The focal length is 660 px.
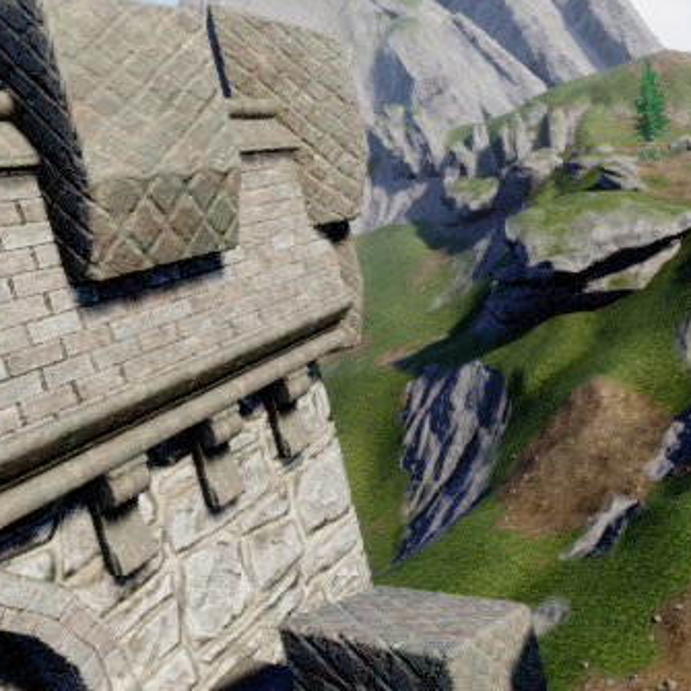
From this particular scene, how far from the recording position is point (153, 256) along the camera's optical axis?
473 centimetres

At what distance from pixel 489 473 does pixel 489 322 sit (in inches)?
711

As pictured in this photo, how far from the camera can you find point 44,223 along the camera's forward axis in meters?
4.44

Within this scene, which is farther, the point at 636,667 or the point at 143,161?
the point at 636,667

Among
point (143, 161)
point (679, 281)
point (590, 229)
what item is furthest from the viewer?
point (590, 229)

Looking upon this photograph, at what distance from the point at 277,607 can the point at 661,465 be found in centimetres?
2697

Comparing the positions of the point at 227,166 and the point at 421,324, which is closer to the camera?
the point at 227,166

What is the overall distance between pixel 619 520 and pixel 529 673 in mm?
24877

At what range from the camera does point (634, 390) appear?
113 feet

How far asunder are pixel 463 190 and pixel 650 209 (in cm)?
3477

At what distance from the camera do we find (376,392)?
55523 millimetres

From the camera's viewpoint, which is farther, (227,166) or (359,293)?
(359,293)

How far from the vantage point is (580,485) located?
102ft

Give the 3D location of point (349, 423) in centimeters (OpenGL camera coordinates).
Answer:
(58, -626, -5531)

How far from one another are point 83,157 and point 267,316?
2.33 metres

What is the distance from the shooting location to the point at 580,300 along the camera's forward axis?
145ft

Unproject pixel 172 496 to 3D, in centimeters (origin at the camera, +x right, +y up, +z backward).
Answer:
(-140, -122, -574)

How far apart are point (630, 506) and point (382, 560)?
15.7 metres

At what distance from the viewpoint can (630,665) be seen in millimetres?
20355

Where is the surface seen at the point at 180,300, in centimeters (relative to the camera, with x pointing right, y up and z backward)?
(-127, 38, -530)

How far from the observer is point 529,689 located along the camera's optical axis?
193 inches

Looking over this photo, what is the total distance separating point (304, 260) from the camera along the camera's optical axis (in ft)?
21.5

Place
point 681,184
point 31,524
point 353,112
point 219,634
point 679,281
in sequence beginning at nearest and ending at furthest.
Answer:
point 31,524 < point 219,634 < point 353,112 < point 679,281 < point 681,184
